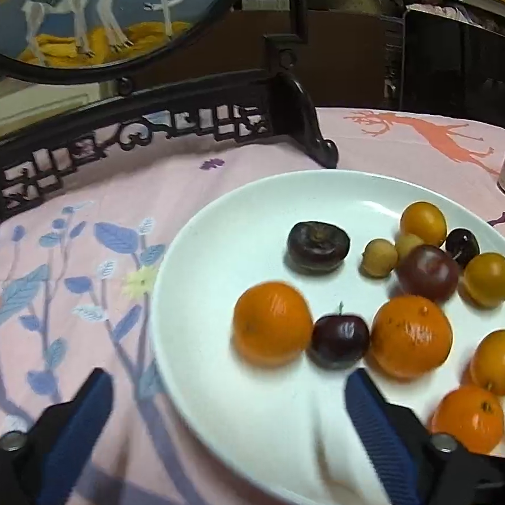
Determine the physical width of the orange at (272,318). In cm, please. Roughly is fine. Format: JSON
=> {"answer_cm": 4}
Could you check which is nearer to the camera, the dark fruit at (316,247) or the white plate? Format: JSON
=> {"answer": "white plate"}
